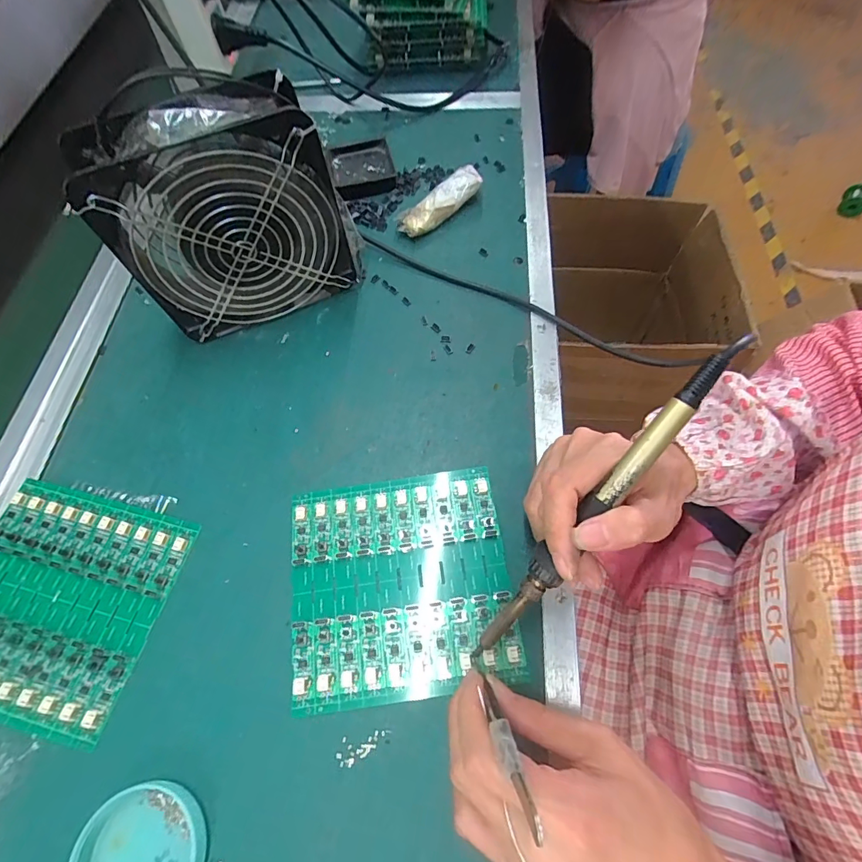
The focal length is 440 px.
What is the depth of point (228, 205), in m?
0.295
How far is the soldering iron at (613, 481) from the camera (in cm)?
23.9
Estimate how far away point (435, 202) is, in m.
0.405
